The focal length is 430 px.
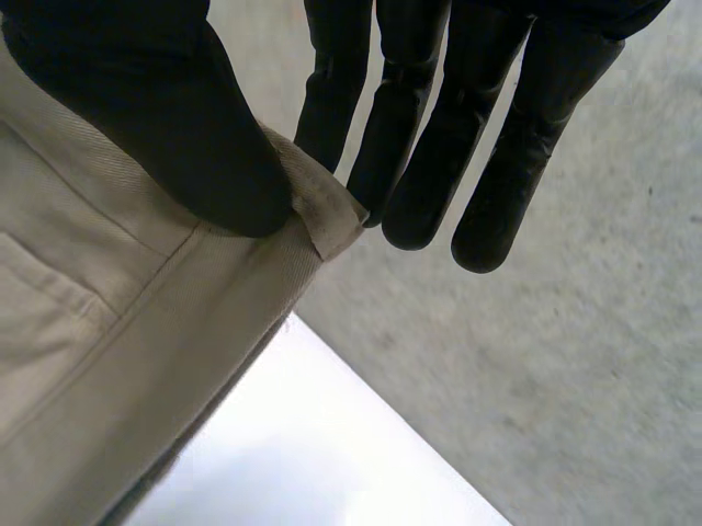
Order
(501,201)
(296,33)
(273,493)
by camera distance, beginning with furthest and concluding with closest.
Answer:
1. (296,33)
2. (273,493)
3. (501,201)

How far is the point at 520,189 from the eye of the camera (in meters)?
0.113

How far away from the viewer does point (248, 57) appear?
0.742m

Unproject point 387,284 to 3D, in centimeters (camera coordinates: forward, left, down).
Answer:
(65.5, -6.1, 3.8)

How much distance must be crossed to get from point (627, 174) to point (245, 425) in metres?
0.531

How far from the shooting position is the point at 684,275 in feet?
1.654

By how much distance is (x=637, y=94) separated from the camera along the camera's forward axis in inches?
20.24

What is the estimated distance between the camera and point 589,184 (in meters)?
0.542

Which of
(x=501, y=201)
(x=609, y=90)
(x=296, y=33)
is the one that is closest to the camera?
(x=501, y=201)

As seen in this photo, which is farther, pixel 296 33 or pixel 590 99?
pixel 296 33

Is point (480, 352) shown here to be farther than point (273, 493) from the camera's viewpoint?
Yes

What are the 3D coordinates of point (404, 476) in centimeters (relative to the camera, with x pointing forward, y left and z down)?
(53.5, -7.1, 27.0)

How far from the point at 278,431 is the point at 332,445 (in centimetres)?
7.4

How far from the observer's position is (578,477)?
0.558 m

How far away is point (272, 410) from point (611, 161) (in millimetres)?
505

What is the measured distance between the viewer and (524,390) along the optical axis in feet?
1.908

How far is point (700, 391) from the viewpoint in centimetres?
50.3

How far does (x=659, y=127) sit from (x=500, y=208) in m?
0.533

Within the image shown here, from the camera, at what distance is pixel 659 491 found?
20.54 inches

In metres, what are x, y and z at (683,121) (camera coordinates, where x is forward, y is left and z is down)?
(0.497, -0.391, -0.161)

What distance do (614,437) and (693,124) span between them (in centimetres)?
38.9

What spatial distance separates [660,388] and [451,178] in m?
0.558

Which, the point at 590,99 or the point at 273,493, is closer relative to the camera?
the point at 273,493
